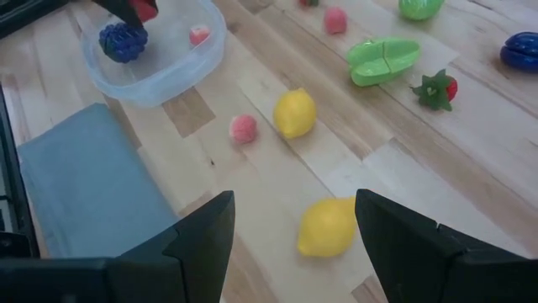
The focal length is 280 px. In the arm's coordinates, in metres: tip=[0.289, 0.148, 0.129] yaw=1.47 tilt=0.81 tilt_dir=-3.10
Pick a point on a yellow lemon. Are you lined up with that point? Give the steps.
Yellow lemon: pixel (327, 226)
Going straight down, the gripper lands at: (306, 239)
Gap right in the image ≈ 0.017 m
Gap up in the image ≈ 0.009 m
Image right, in the arm's axes = (cos(yaw), sin(yaw)) = (cos(1.47), sin(1.47)) = (0.101, 0.995)
Image up, in the arm's axes = (-sin(yaw), cos(yaw)) = (-0.995, 0.101)
Move = gap right · image right + gap up · image up = 0.017 · (0.101, 0.995) + 0.009 · (-0.995, 0.101) = (-0.007, 0.018) m
Target = tip + move = (0.289, 0.148) + (-0.007, 0.018) = (0.282, 0.166) m
Distance to move = √((-0.007)² + 0.018²) = 0.019 m
Lined up (within 0.02 m)? 0.019 < 0.02, so yes
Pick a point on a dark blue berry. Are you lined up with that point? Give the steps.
Dark blue berry: pixel (123, 41)
Going straight down, the gripper lands at: (306, 239)
Gap right in the image ≈ -0.219 m
Gap up in the image ≈ 0.246 m
Image right, in the arm's axes = (cos(yaw), sin(yaw)) = (cos(1.47), sin(1.47)) = (0.101, 0.995)
Image up, in the arm's axes = (-sin(yaw), cos(yaw)) = (-0.995, 0.101)
Move = gap right · image right + gap up · image up = -0.219 · (0.101, 0.995) + 0.246 · (-0.995, 0.101) = (-0.267, -0.193) m
Target = tip + move = (0.289, 0.148) + (-0.267, -0.193) = (0.022, -0.045) m
Distance to move = √((-0.267)² + (-0.193)²) = 0.329 m
Lined up (within 0.02 m)? 0.329 ≥ 0.02, so no
